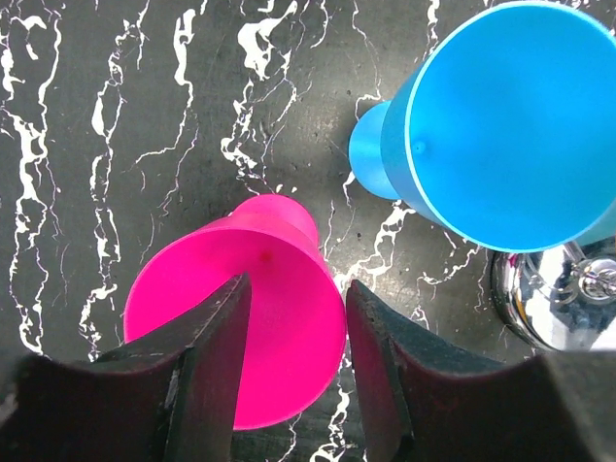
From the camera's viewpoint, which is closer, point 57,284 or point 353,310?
point 353,310

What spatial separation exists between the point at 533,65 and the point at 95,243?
309 mm

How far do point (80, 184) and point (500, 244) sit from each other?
0.962ft

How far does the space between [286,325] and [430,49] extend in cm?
22.2

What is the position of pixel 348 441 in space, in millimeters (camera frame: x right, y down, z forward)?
(36, 188, 338)

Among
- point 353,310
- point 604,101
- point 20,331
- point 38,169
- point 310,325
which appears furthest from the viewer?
point 20,331

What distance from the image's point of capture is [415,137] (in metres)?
0.23

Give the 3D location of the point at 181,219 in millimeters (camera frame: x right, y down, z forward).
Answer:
(-100, -9, 298)

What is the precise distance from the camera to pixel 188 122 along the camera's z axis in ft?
0.93

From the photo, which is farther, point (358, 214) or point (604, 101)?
point (358, 214)

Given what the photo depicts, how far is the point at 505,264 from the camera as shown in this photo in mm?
295

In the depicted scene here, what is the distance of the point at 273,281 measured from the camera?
214mm

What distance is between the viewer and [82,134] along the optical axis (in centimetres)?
28.4

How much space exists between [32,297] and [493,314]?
0.38m

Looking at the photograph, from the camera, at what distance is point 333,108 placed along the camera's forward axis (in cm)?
28.4

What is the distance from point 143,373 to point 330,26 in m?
0.28

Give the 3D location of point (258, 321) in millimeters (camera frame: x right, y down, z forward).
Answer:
(-27, 49, 206)

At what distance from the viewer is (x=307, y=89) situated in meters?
0.28

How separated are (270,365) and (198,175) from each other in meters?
0.17

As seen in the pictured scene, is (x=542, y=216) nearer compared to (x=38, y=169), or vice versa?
(x=542, y=216)

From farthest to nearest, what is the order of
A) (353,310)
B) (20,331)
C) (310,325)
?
(20,331), (310,325), (353,310)

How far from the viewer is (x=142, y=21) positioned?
27.0 cm

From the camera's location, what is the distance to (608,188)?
13.7 centimetres
